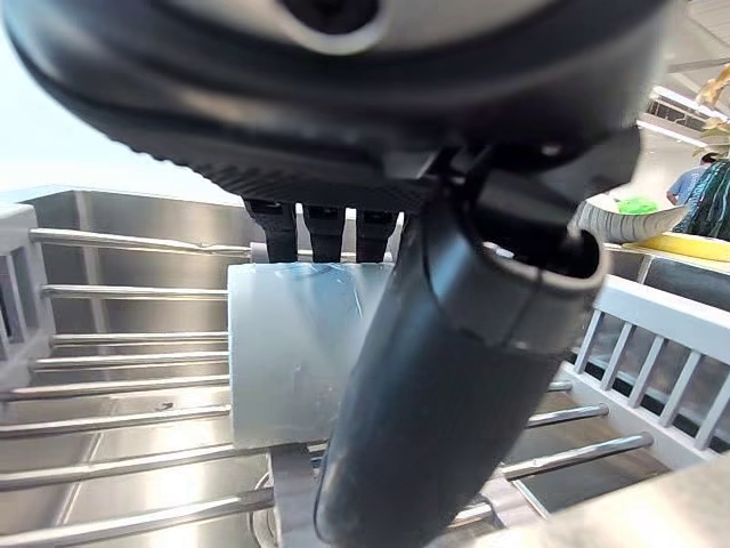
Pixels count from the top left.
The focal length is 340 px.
Where along the depth axis is the spot at <350, 386>, counting from the camera in centimetres? No need to be exact. Digits only.

7

Where along the depth axis is the spot at <294, 438>, counting from the camera in centimetres? No need to be exact. Digits only.

10

Where along the depth axis is the spot at <173, 122>, counting from the camera in centimetres? No need to be exact. Digits only.

5

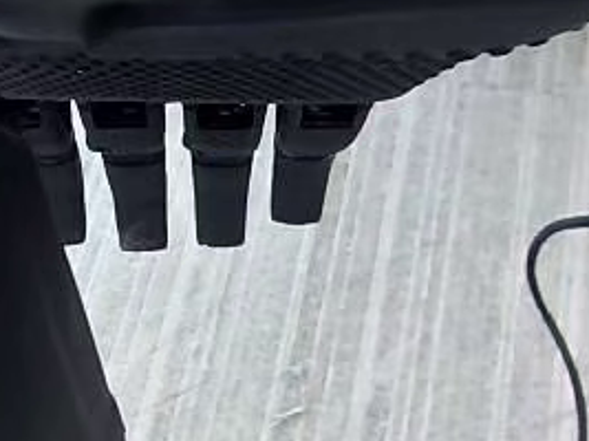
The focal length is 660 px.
Where along the depth axis is the spot at <420, 230>, counting from the camera in centimetres? No need to be exact. Digits only.

63

Where along the depth axis is the spot at <459, 232>, counting from the camera in centimetres? No need to be exact. Digits only.

63

Where along the depth axis is the spot at <38, 62>, counting from the camera in centimetres? No need to be exact. Digits only.

7

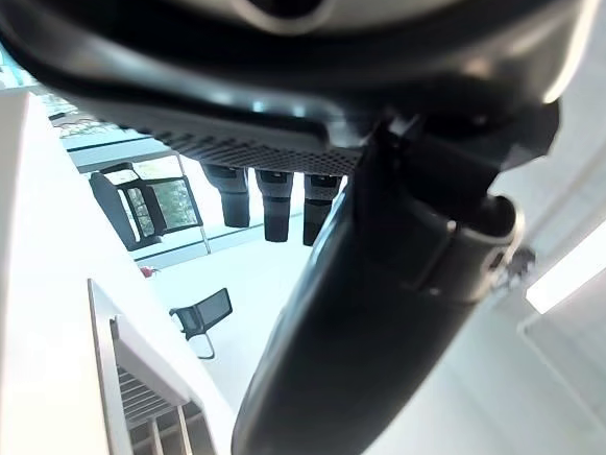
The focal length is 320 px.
Where along the depth axis is the spot at <301, 335>, counting from the camera in centimetres? No need to be exact. Digits only.

7

Where along the depth axis is the spot at <333, 166>, counting from the camera in centimetres? No need to be exact. Digits only.

9

Where along the depth axis is the spot at <384, 272>, counting from the camera in centimetres? No need to be exact. Digits only.

6

